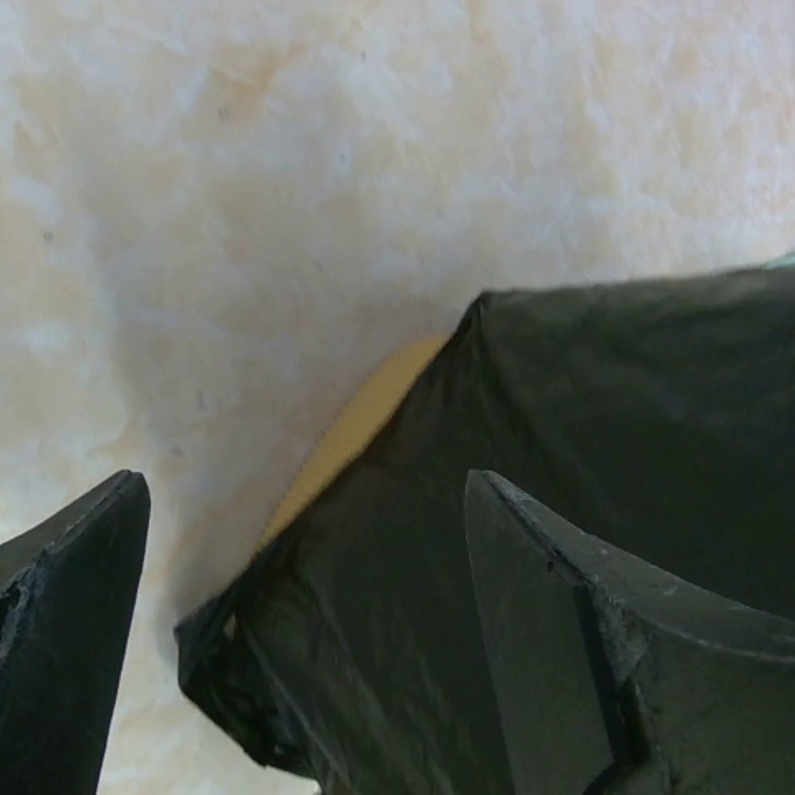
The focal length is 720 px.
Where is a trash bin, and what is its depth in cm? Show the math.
Location: (366, 428)
Endpoints: (265, 546), (426, 336)
Size in the image = sqrt((426 - 265)^2 + (546 - 336)^2) = 265 px
Actual size: about 14.3 cm
Depth = focal length * actual size / size in the image = 720 * 14.3 / 265 = 38.9 cm
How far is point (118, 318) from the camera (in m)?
0.314
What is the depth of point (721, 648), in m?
0.061
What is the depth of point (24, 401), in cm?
29.7
